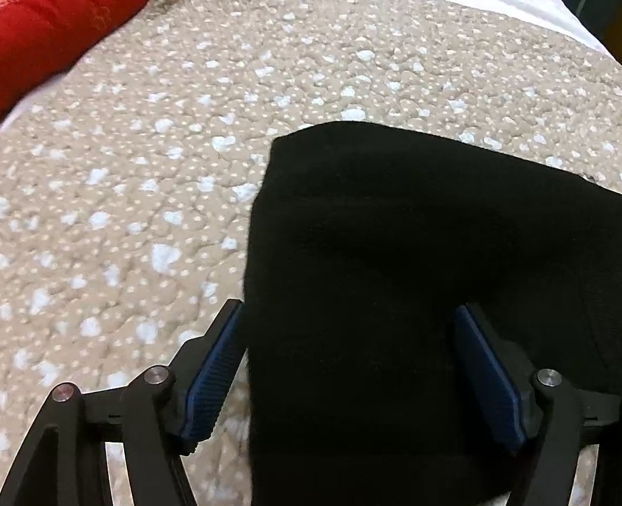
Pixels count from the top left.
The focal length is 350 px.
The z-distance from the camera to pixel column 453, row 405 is 99 mm.
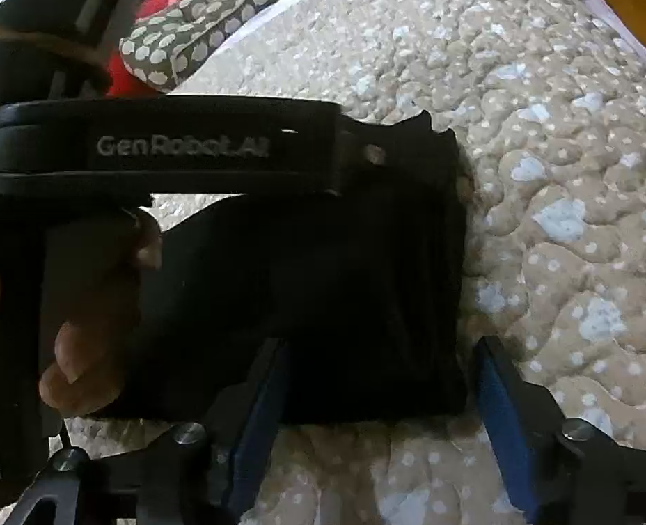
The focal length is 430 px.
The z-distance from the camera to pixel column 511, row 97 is 169 mm.
